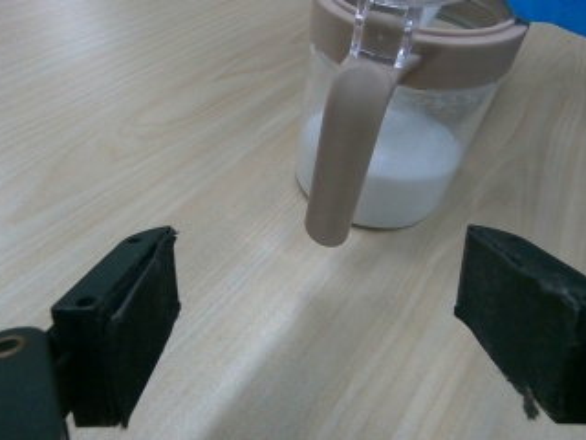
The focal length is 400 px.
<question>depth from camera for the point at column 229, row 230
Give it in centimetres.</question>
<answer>18.7cm</answer>
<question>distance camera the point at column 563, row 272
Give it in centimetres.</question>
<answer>7.2cm</answer>
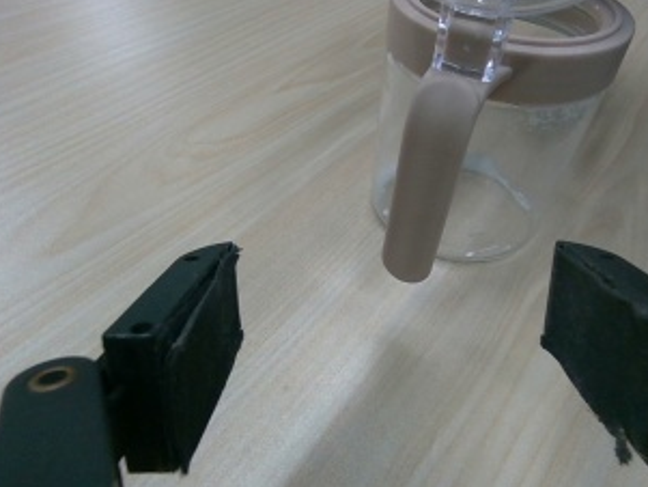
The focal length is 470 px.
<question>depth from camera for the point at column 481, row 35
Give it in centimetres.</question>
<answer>11.3cm</answer>
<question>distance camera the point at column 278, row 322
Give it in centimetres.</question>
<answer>17.4cm</answer>
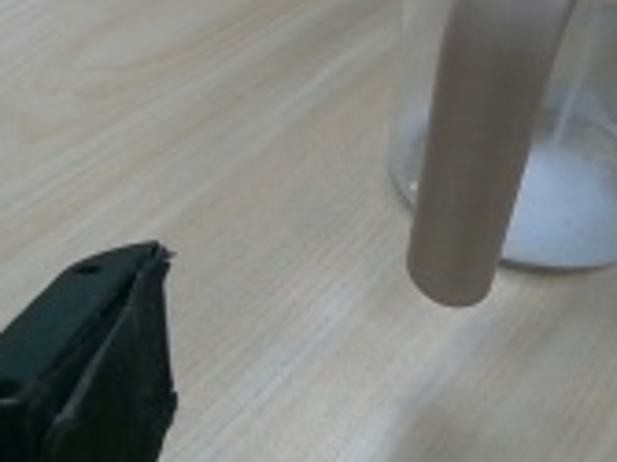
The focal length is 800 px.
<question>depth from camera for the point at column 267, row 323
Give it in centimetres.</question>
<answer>18.3cm</answer>
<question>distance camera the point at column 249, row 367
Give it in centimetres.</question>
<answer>17.5cm</answer>
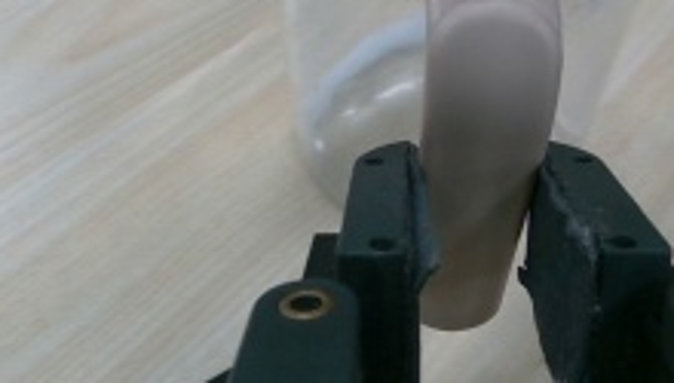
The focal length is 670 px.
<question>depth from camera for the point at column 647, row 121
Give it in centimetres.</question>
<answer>18.7cm</answer>
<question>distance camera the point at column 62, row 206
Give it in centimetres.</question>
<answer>17.7cm</answer>
